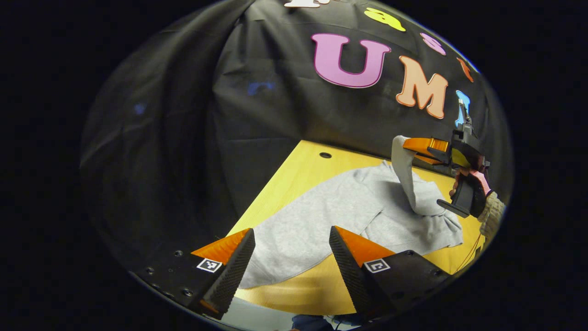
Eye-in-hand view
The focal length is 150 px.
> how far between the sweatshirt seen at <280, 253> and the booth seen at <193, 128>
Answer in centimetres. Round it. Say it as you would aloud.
fifty-two centimetres
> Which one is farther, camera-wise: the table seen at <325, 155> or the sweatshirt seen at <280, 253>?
the table
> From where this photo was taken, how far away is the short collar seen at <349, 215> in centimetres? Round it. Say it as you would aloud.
thirty centimetres
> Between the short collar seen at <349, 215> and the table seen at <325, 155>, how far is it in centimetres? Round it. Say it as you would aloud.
thirty-four centimetres
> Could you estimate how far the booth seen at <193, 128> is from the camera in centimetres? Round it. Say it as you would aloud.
forty-two centimetres
